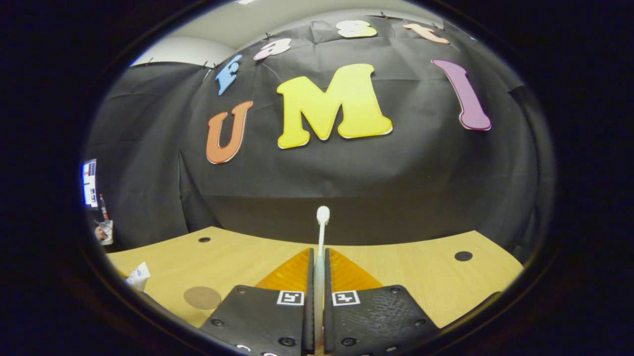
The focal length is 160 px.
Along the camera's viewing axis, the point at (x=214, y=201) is 58 cm out.
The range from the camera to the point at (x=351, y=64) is 39 cm.
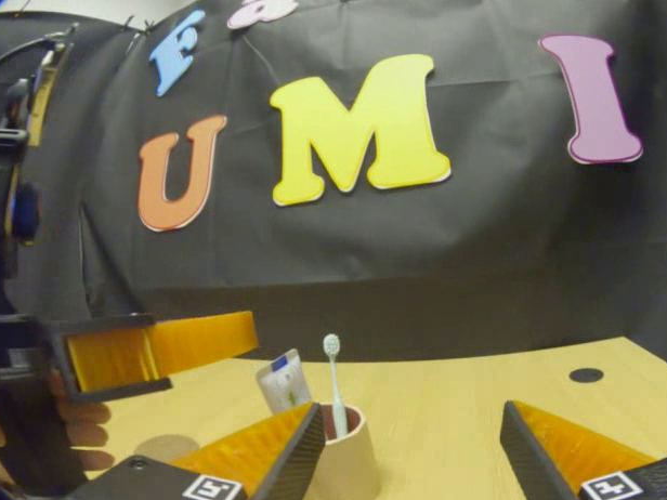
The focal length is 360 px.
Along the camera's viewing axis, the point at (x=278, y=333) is 67 cm out.
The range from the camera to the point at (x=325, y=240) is 63 cm.
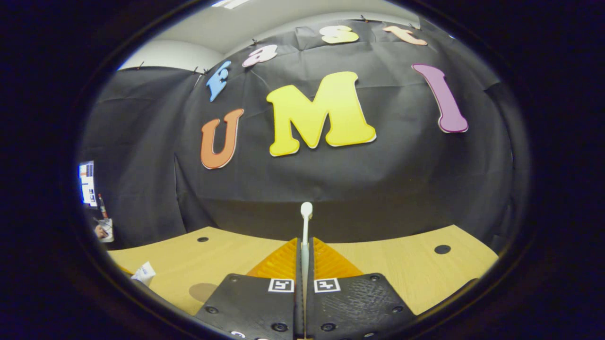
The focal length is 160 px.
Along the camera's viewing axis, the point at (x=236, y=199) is 54 cm out.
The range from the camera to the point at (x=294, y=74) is 48 cm.
